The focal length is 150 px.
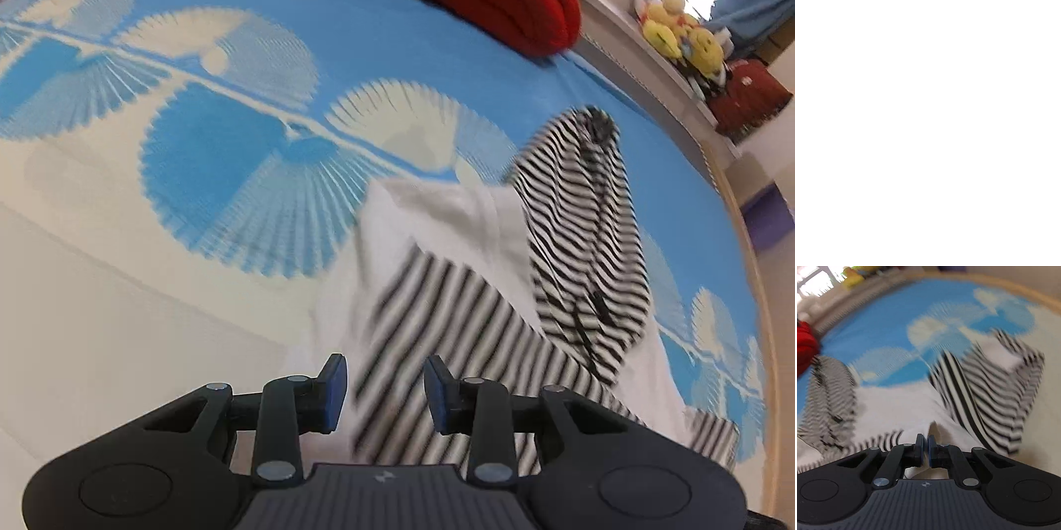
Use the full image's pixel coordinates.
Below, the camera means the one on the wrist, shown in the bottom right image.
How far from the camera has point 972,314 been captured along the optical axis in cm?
41.1

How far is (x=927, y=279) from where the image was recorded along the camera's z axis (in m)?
0.776

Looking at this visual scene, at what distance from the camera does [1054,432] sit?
18.2cm

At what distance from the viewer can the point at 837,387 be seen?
36.3 centimetres

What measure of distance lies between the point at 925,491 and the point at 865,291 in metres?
1.273

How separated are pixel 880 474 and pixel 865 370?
0.384m

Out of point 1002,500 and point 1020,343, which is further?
point 1020,343

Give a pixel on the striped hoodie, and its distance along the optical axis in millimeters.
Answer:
[907,406], 290 millimeters

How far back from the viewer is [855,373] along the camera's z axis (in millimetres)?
403

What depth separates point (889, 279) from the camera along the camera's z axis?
2.978 feet

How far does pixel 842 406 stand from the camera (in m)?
0.324

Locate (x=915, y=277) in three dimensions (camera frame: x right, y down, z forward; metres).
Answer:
(-0.097, -0.905, 0.880)

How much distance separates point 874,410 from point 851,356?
28.6 centimetres

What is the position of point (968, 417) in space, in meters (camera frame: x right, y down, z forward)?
(0.058, 0.028, 0.219)

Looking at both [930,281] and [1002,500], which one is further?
[930,281]

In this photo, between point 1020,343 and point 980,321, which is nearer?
point 1020,343

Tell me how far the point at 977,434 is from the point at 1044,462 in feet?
0.399

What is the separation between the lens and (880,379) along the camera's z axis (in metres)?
0.356
